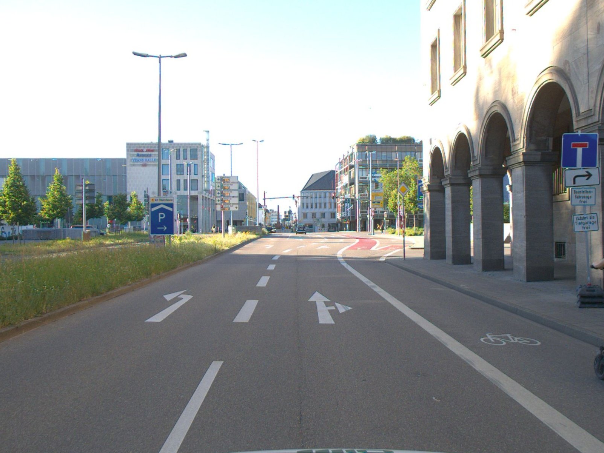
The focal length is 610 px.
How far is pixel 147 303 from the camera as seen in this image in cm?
1192

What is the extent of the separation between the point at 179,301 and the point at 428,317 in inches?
199

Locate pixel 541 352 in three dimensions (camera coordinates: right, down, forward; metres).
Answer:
(3.00, 1.50, 7.58)

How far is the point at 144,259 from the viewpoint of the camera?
19.0 metres

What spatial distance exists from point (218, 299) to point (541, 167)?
858 centimetres

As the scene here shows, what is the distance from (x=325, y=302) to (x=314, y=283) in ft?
13.7

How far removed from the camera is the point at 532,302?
37.2 feet

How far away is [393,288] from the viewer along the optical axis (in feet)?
51.0

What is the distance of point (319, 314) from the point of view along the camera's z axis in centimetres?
1078

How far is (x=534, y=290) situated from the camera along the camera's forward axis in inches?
514

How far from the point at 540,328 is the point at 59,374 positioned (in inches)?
270

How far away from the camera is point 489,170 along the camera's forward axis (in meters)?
18.7

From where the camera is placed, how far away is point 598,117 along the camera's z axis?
11.3 m

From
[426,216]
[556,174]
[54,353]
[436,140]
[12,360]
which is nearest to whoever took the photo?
[12,360]

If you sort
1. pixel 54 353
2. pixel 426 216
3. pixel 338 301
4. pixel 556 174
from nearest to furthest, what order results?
pixel 54 353 < pixel 338 301 < pixel 556 174 < pixel 426 216

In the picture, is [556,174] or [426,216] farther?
[426,216]

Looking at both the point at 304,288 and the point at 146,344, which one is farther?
the point at 304,288

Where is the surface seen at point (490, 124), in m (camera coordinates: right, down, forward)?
(5.66, -2.91, 18.16)

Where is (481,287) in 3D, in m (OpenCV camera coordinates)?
(4.25, 1.37, 14.37)

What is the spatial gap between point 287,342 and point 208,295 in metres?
5.79

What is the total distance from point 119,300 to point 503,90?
37.3 ft

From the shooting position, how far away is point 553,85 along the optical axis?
1410 cm
